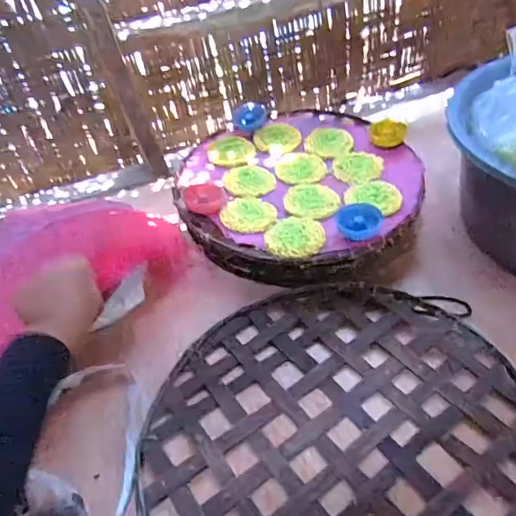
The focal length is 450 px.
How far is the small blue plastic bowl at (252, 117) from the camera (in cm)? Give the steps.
Endpoints: (232, 117), (268, 117)
Physical size: about 6.4 cm
Size in the image = 268 - 232 = 36 px
Depth = focal length * physical size / size in the image = 450 * 6.4 / 36 = 80.0 cm
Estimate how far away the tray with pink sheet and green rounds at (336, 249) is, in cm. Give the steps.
Endpoints: (173, 197), (424, 197)
Physical size: about 39.4 cm
Size in the image = 424 - 173 = 251 px
Depth = focal length * physical size / size in the image = 450 * 39.4 / 251 = 70.6 cm
